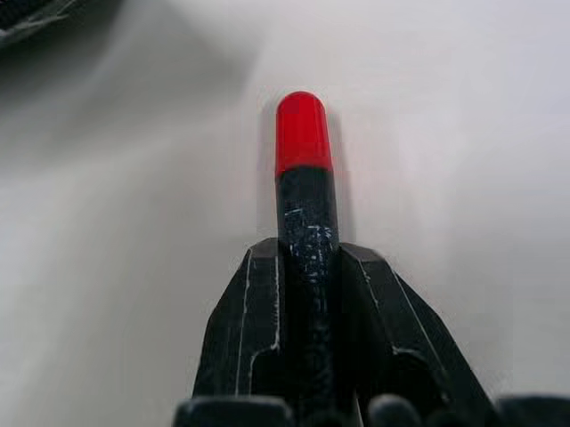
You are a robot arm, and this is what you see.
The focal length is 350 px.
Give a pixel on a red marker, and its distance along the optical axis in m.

<303, 177>, 0.096 metres

